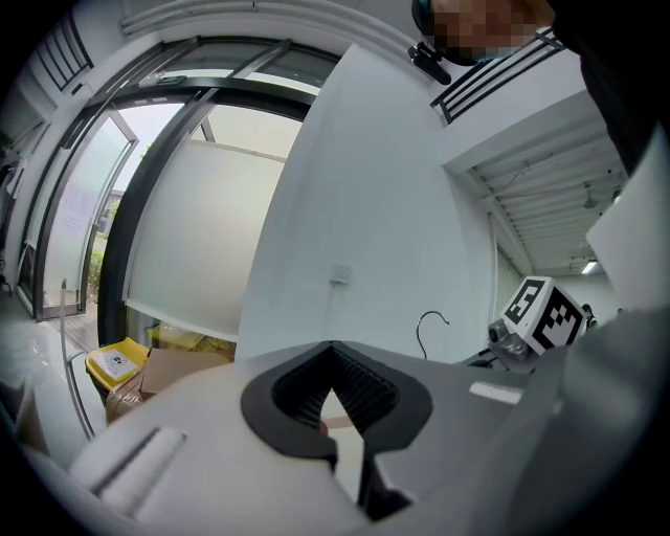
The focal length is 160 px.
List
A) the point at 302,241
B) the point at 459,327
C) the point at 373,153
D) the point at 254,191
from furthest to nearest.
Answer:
1. the point at 459,327
2. the point at 254,191
3. the point at 373,153
4. the point at 302,241

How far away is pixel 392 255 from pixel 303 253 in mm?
476

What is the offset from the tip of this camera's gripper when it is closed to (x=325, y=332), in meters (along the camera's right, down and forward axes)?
(-0.042, 0.234, 0.550)

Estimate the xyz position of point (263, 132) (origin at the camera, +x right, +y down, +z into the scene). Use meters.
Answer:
(-0.548, -1.061, 0.963)

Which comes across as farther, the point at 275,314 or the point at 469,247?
the point at 469,247

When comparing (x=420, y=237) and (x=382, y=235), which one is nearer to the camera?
(x=382, y=235)

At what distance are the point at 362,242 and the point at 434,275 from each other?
60.2cm

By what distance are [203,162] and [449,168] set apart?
208.1 centimetres

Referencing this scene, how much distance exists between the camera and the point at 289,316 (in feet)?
2.009

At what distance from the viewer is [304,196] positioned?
665 mm

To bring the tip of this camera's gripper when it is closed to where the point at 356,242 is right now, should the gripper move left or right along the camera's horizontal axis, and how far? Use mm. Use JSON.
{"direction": "right", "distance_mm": 105}

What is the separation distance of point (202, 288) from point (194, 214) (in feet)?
1.543

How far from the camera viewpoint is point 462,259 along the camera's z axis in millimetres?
1124

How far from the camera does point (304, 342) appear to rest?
62.4cm

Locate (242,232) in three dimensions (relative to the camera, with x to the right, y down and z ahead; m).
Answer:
(-0.552, -0.207, 0.877)

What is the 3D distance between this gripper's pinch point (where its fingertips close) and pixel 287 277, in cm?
54.5

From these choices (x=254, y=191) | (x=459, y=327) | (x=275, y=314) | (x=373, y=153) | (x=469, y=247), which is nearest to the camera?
(x=275, y=314)

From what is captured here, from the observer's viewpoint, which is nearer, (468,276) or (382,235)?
(382,235)

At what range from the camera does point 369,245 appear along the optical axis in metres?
0.771

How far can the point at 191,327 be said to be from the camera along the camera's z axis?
0.732 meters

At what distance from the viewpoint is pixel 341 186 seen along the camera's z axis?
739 millimetres

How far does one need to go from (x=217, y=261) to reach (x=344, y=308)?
2.560ft

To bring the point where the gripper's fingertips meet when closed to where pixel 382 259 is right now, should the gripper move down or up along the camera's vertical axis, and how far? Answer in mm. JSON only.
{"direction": "up", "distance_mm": 93}

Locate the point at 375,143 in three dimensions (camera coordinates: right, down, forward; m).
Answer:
(0.274, -0.797, 0.854)

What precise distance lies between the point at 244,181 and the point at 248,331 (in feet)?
3.052

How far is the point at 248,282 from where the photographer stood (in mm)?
552

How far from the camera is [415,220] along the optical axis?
0.915 m
